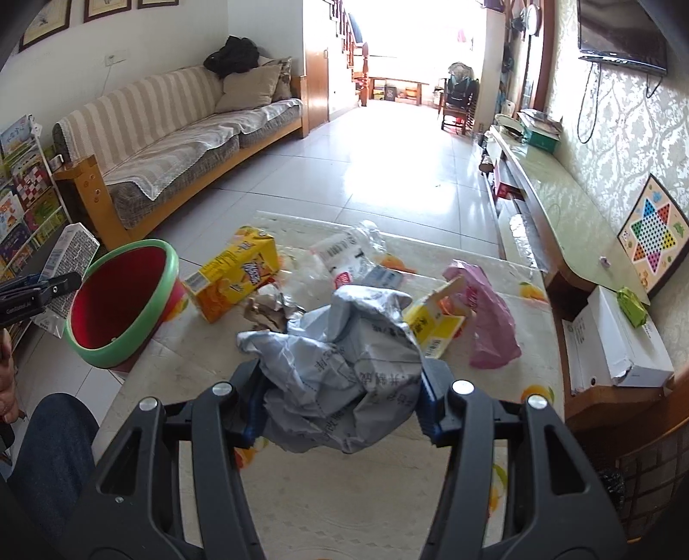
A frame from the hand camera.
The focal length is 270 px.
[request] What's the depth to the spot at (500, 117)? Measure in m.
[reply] About 1.316 meters
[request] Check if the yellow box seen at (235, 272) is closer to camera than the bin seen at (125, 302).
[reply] Yes
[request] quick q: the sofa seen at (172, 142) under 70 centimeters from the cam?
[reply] No
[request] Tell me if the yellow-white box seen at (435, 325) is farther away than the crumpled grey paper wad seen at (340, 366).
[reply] Yes
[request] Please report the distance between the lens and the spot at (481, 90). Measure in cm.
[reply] About 209.3 centimeters
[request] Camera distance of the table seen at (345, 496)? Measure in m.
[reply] About 0.172 meters
